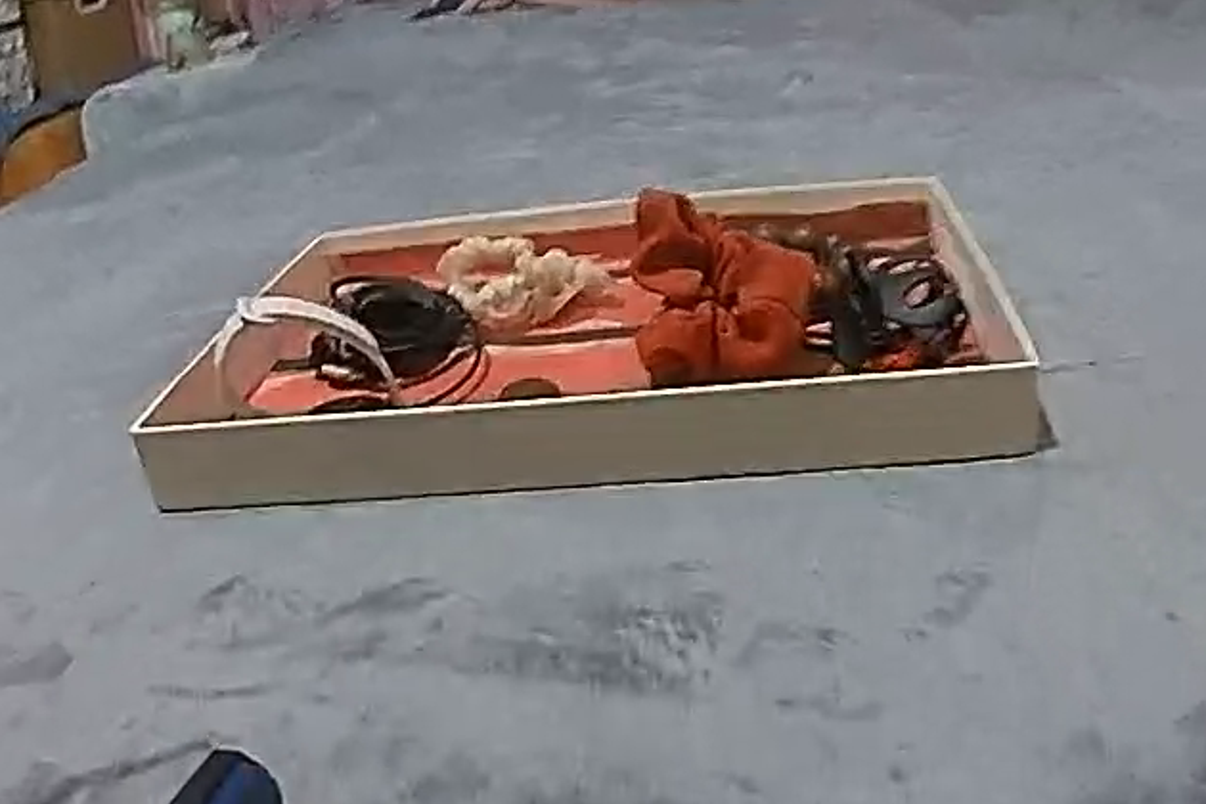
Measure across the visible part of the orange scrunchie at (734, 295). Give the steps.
Real size: about 6.8 cm
Edges: (647, 288), (816, 288)
Size in the image = 816 - 647 = 169 px
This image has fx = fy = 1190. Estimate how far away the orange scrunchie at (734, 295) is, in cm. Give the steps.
Depth = focal length * real size / size in the image = 1190 * 6.8 / 169 = 47.9 cm
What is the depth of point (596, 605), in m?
0.336
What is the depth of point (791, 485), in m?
0.391
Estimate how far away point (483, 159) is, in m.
0.855
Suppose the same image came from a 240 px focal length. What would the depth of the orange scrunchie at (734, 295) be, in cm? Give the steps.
Depth = focal length * real size / size in the image = 240 * 6.8 / 169 = 9.7 cm
